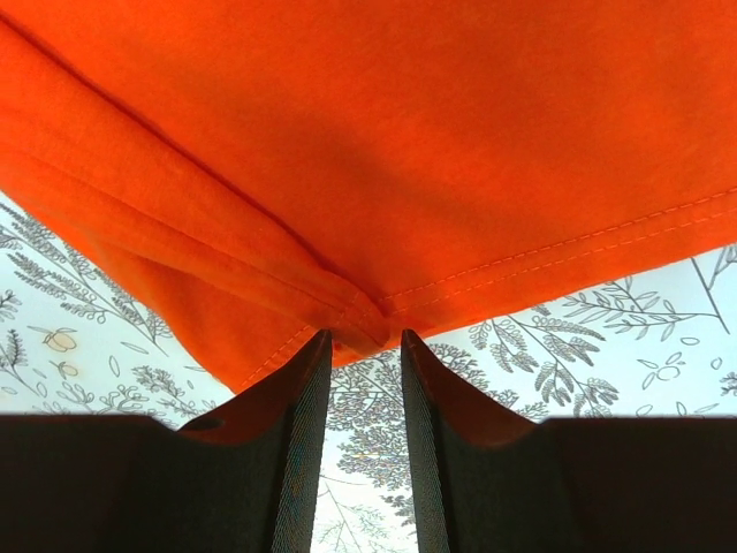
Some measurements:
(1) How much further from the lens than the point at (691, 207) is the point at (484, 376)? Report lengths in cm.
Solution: 5.7 cm
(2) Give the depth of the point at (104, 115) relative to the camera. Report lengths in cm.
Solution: 11.4 cm
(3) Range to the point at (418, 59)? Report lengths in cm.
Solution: 10.4 cm
